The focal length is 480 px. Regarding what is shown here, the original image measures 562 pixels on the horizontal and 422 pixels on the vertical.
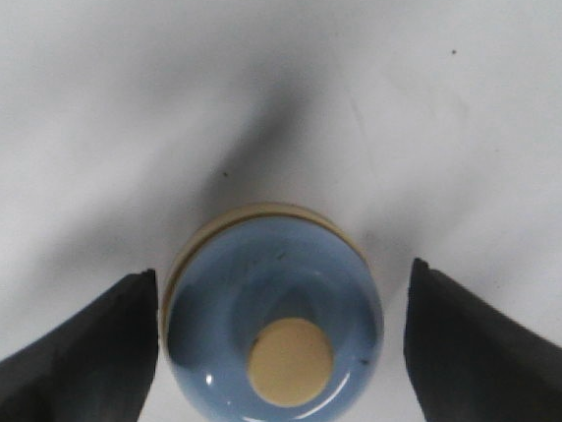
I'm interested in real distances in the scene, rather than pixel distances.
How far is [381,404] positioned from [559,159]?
0.322 feet

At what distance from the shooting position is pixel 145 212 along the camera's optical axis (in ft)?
0.464

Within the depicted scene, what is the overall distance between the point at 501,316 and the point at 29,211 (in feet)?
0.401

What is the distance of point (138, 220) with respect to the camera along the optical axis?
5.56 inches

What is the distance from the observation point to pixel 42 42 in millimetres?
131

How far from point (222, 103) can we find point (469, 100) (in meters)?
0.077

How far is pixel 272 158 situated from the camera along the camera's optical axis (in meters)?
0.144

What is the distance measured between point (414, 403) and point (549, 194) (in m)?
0.082

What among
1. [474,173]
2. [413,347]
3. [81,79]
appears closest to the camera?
[413,347]

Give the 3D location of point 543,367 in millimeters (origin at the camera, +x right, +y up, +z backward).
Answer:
(39, -23, -72)

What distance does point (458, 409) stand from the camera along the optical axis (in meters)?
0.092

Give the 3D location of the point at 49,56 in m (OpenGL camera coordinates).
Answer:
(-0.064, 0.042, -0.132)

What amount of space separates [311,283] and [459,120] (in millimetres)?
76

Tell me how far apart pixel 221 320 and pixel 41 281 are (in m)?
0.060

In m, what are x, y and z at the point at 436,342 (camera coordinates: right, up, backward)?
(0.032, -0.027, -0.101)

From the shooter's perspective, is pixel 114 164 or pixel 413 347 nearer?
pixel 413 347

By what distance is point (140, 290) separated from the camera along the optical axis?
4.27 inches

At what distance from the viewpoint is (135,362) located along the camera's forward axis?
10.3 centimetres

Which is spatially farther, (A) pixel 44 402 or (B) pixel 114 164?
(B) pixel 114 164

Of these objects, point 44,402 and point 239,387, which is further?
point 239,387

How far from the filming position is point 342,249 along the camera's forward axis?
5.09 inches

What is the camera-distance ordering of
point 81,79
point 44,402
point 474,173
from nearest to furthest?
1. point 44,402
2. point 81,79
3. point 474,173

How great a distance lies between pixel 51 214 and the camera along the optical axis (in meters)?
0.138
